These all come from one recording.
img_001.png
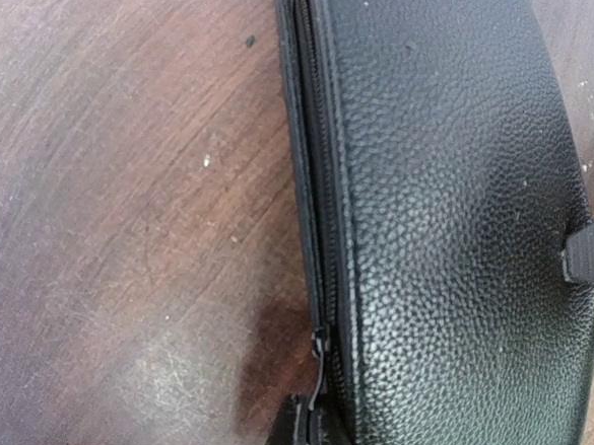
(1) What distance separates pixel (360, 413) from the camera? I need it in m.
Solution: 0.077 meters
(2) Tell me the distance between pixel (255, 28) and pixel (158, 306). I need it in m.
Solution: 0.111 meters
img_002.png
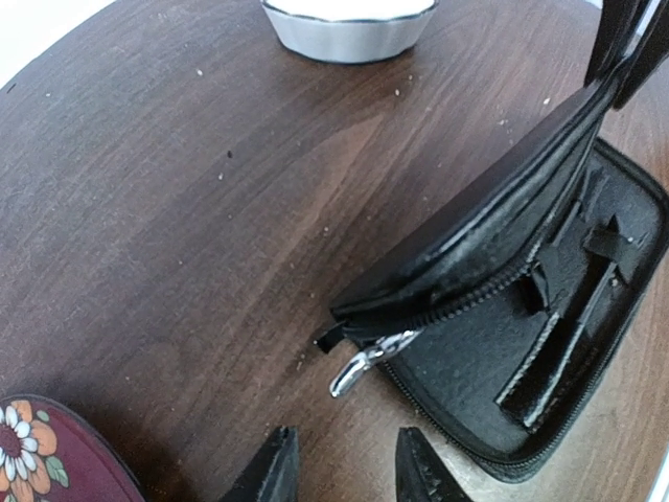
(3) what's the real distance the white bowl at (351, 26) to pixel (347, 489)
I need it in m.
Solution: 0.255 meters
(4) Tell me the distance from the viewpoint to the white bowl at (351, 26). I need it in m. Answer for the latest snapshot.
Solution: 0.190 meters
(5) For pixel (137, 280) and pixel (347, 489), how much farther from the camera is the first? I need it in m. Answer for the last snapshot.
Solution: 0.035 meters
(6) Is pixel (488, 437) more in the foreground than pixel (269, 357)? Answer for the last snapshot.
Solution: yep
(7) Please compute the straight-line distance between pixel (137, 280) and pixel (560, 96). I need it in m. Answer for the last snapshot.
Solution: 0.332 meters
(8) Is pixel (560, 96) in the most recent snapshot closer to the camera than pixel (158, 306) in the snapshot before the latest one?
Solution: nope
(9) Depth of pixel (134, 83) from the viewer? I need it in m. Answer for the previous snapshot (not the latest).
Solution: 0.116 meters
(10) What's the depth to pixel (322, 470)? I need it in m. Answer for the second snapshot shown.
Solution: 0.134 meters
